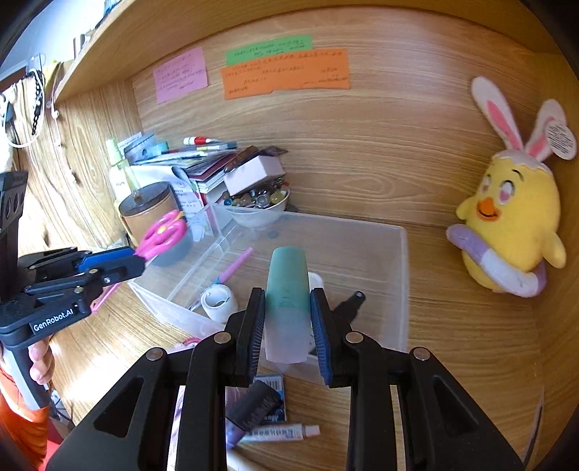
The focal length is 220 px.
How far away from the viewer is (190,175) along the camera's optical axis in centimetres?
30.4

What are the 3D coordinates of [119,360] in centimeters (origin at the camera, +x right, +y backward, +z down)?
(-20.7, -19.3, 14.9)

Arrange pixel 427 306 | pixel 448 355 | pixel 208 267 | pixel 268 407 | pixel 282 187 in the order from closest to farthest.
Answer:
pixel 268 407 → pixel 448 355 → pixel 427 306 → pixel 208 267 → pixel 282 187

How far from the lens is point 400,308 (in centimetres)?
15.0

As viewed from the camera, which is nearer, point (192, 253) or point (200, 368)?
point (200, 368)

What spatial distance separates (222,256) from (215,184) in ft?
0.366

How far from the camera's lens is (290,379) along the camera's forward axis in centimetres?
17.9

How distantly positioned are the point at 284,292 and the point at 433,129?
303 millimetres

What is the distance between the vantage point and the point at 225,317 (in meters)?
0.232

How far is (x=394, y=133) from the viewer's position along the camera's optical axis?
26.5 cm

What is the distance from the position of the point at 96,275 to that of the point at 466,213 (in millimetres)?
438

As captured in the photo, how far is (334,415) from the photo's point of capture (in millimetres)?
146

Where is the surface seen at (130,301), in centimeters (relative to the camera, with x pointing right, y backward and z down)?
(-23.3, -27.1, 9.1)

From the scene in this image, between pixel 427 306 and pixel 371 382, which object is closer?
pixel 371 382

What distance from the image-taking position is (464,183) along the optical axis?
0.256m

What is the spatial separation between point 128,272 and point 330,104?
1.049 feet

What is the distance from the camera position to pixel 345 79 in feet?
0.799

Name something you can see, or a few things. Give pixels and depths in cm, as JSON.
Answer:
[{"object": "white tape roll", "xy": [219, 302], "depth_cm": 23.7}, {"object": "teal tube", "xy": [287, 286], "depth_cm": 11.7}, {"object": "dark cylinder", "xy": [253, 402], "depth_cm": 13.8}, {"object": "pink pen", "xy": [235, 266], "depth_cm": 29.8}, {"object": "scissors", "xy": [163, 233], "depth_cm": 17.9}]
